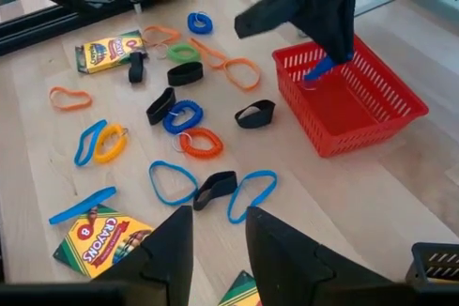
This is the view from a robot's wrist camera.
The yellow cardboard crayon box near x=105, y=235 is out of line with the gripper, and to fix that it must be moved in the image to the right.
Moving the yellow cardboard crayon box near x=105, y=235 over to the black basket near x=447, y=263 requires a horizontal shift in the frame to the right.
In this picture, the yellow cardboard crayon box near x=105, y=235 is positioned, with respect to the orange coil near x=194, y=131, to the left.
